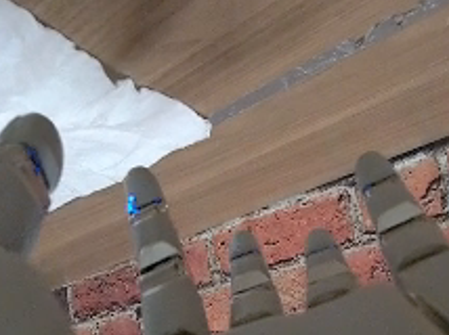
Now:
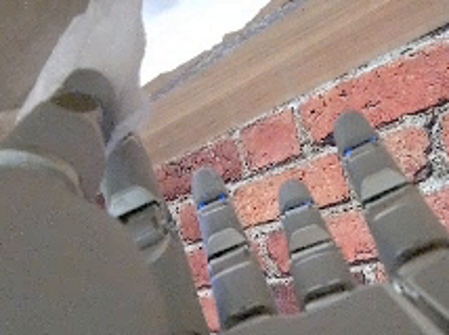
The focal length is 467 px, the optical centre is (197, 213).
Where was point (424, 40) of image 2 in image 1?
[315, 192]
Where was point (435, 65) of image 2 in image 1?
[323, 215]
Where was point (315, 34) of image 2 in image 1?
[207, 171]
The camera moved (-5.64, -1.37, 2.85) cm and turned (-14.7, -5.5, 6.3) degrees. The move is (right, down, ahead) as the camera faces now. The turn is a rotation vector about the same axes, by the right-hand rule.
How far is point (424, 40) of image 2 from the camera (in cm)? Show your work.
Same point in image 1: (315, 192)
Lens distortion: small, but non-square pixels can throw off triangulation
Estimated depth ~ 49.6 cm
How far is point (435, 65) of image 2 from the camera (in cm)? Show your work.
Same point in image 1: (323, 215)
Lens distortion: small, but non-square pixels can throw off triangulation
Estimated depth ~ 49.3 cm
